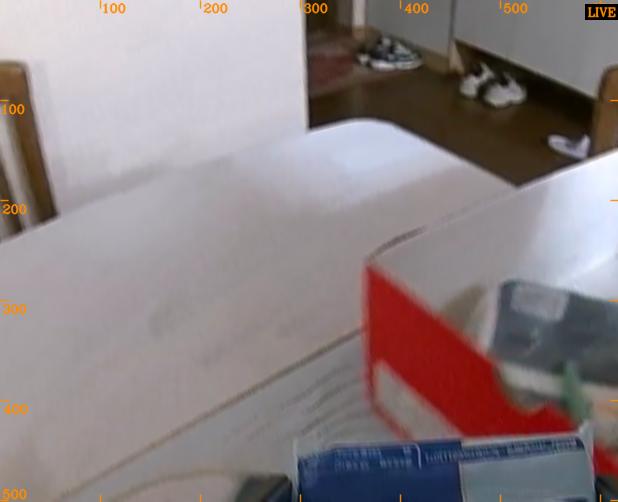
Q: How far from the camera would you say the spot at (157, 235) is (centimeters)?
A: The camera is separated from the spot at (157, 235) by 54.0 centimeters.
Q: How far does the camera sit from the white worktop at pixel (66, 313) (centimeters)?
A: The depth of the white worktop at pixel (66, 313) is 47.1 centimeters.
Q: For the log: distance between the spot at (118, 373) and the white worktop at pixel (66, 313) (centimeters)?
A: The distance of the spot at (118, 373) from the white worktop at pixel (66, 313) is about 8.8 centimeters.
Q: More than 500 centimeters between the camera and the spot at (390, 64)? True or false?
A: False.
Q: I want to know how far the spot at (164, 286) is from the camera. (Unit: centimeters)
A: The spot at (164, 286) is at a depth of 48.4 centimeters.
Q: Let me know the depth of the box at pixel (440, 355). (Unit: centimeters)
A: In this image, the depth of the box at pixel (440, 355) is roughly 28.5 centimeters.
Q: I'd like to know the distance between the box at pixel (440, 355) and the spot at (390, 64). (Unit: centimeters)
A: The segment joining the box at pixel (440, 355) and the spot at (390, 64) has a length of 266.8 centimeters.
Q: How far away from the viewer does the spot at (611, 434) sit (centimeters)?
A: The camera is separated from the spot at (611, 434) by 30.6 centimeters.
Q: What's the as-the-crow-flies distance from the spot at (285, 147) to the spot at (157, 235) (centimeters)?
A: Going straight from the spot at (285, 147) to the spot at (157, 235) covers 17.5 centimeters.
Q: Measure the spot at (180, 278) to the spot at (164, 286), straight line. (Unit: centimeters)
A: As the crow flies, the spot at (180, 278) to the spot at (164, 286) is 1.5 centimeters.
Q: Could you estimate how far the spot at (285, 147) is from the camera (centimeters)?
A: The camera sees the spot at (285, 147) at a depth of 64.8 centimeters.
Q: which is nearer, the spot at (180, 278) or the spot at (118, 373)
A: Out of the spot at (180, 278) and the spot at (118, 373), closest to the camera is the spot at (118, 373).
